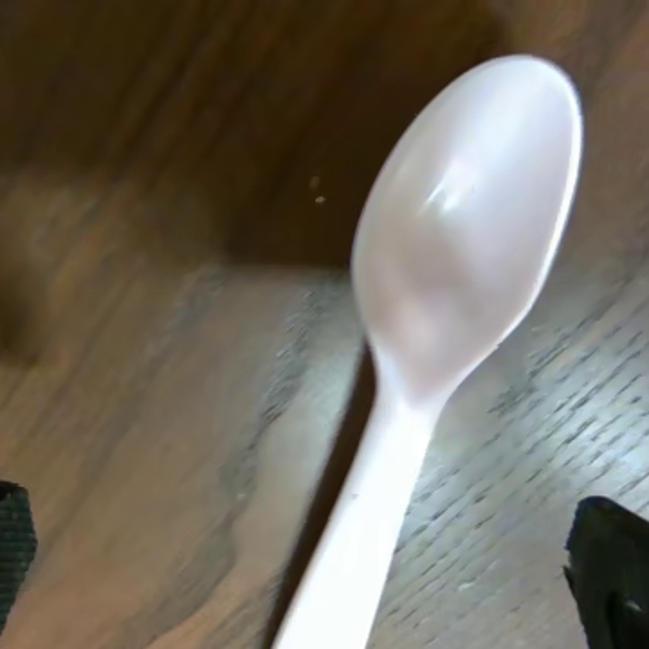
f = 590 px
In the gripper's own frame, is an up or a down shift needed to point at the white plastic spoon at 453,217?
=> up
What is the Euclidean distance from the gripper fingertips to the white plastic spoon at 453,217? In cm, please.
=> 6.0 cm
